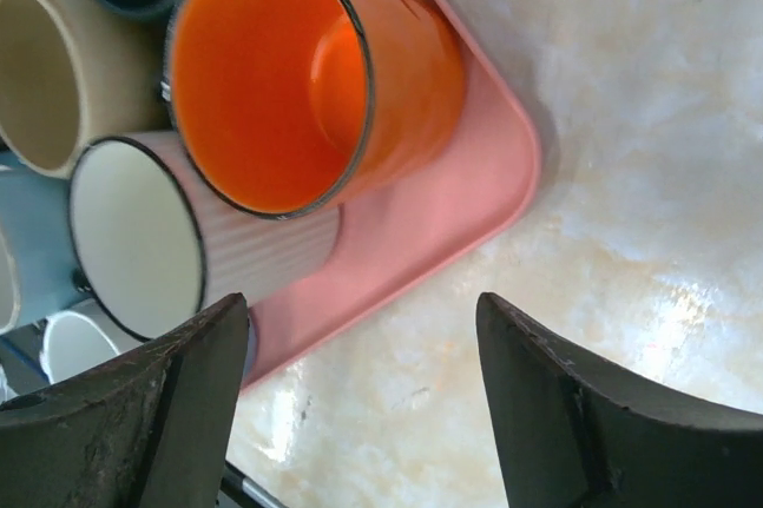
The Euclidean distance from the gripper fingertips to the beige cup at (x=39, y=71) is 22.1 cm.
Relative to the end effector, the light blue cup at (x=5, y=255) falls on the left.
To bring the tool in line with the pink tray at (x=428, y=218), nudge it right.
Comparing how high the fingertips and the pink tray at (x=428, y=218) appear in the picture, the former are lower.
